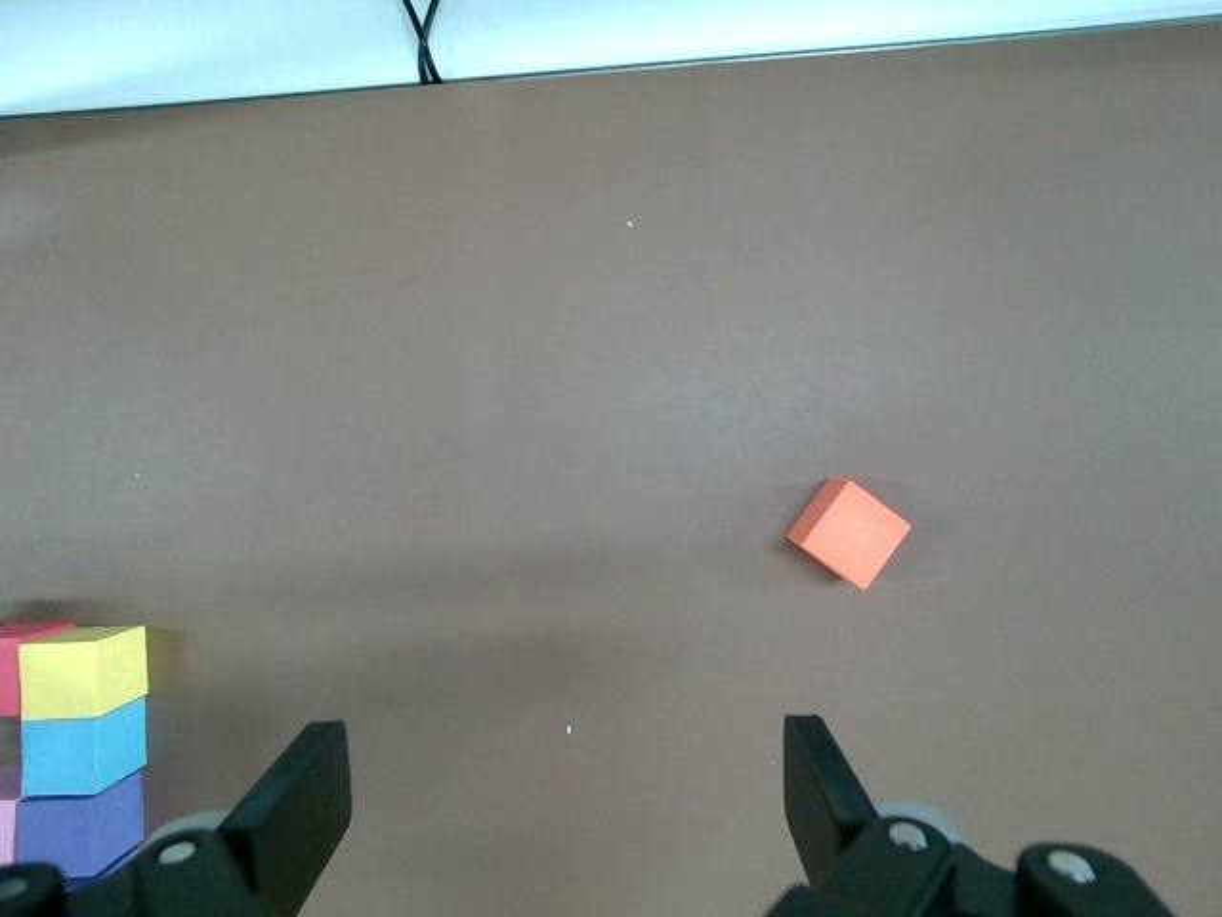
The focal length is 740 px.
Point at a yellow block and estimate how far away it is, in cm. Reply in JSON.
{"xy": [83, 673], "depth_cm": 57.6}
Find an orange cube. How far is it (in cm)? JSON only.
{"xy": [846, 530], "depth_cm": 55.6}
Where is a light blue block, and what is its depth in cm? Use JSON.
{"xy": [69, 755], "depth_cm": 57.7}
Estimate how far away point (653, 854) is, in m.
0.62
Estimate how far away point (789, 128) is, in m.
0.62
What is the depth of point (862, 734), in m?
0.61
